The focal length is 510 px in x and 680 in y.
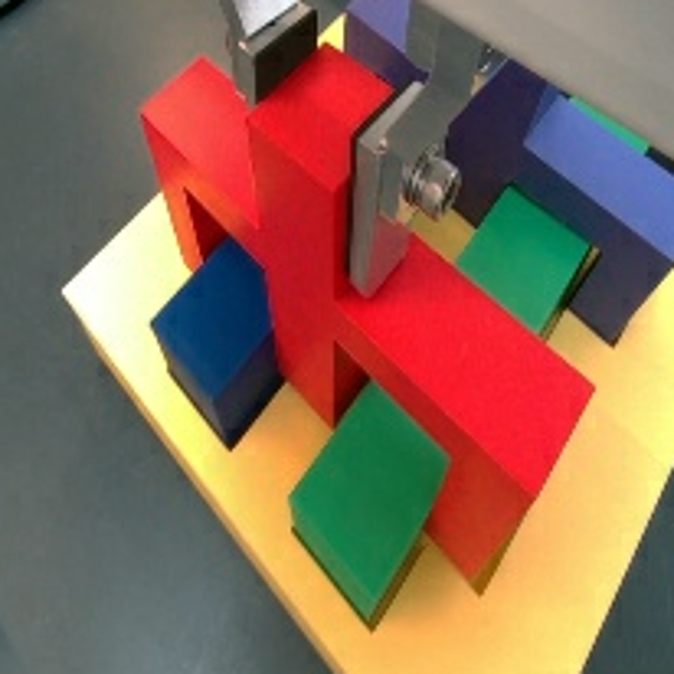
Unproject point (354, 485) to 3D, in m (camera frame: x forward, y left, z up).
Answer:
(0.166, -0.006, -0.036)

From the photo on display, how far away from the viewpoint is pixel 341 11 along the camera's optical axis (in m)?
0.38

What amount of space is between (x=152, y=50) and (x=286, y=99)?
0.27m

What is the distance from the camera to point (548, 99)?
0.20m

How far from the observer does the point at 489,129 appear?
0.21 metres

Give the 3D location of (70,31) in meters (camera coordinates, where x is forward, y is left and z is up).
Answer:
(0.355, 0.196, 0.169)

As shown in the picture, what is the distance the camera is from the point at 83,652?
8.67 inches

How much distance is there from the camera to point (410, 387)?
0.480 feet

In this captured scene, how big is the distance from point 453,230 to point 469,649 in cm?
13.5

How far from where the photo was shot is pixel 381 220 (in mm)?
130

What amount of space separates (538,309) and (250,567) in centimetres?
15.2

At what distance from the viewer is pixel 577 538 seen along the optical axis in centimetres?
19.7

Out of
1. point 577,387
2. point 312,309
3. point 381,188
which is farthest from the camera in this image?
point 312,309

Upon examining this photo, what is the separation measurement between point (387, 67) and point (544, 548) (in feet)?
0.54

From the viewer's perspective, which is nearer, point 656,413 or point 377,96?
point 377,96

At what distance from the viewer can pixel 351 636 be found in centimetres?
18.0

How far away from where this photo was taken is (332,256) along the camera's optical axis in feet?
0.46

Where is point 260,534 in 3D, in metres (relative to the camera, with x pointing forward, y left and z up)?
(0.190, 0.029, -0.055)

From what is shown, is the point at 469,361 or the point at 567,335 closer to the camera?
the point at 469,361

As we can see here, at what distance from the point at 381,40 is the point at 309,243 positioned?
118 mm

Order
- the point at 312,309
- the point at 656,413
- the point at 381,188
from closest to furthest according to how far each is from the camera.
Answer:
the point at 381,188 → the point at 312,309 → the point at 656,413

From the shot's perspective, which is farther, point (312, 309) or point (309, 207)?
point (312, 309)

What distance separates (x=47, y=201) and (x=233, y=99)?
183 mm
